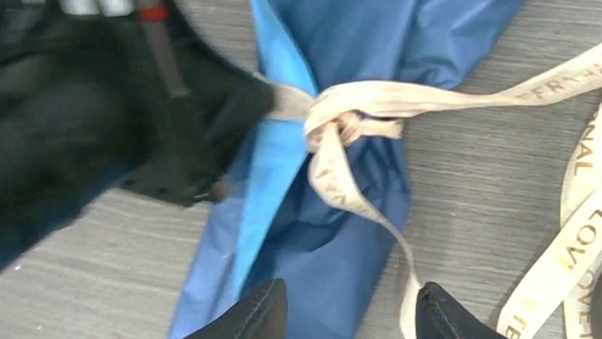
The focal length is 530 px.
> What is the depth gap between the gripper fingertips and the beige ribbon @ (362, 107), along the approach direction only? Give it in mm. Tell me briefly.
Something like 134 mm.
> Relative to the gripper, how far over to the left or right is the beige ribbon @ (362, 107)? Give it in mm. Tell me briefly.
Estimate: 6 mm to the right.
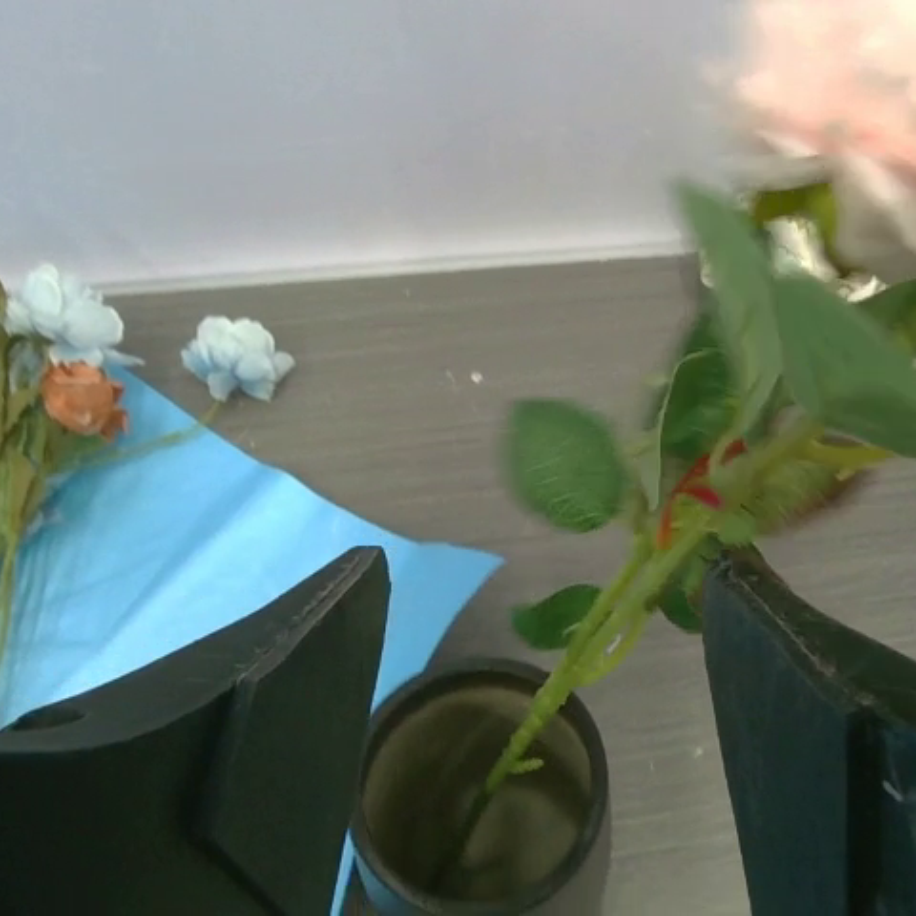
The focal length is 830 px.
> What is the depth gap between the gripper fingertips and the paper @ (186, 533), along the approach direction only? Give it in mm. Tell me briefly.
Something like 206 mm.
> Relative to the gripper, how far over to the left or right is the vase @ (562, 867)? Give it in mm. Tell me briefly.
Estimate: 5 mm to the right.
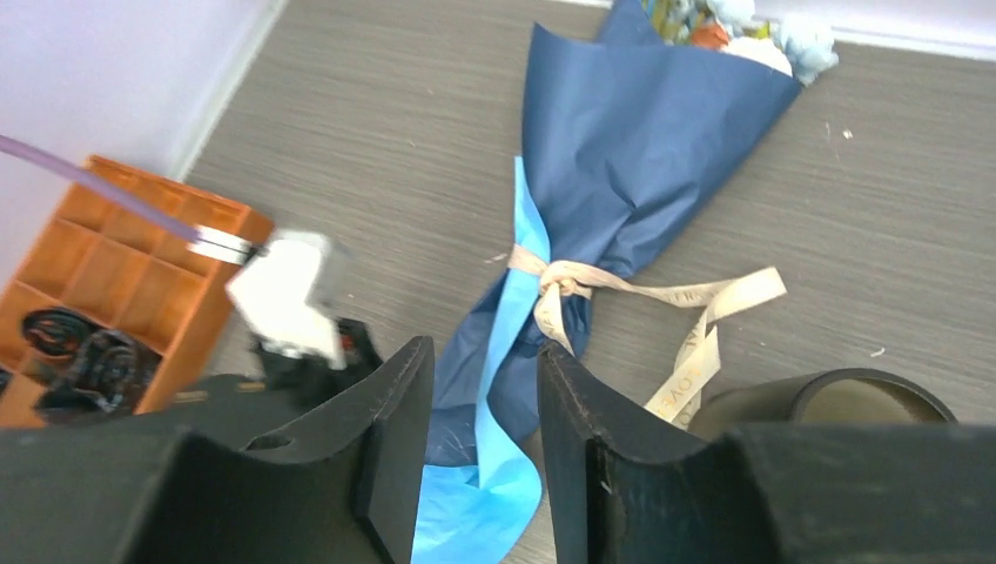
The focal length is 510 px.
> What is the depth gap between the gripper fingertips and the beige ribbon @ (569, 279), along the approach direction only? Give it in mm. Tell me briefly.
Something like 197 mm.
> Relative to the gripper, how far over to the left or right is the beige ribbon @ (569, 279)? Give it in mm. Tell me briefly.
Estimate: 68 mm to the right.
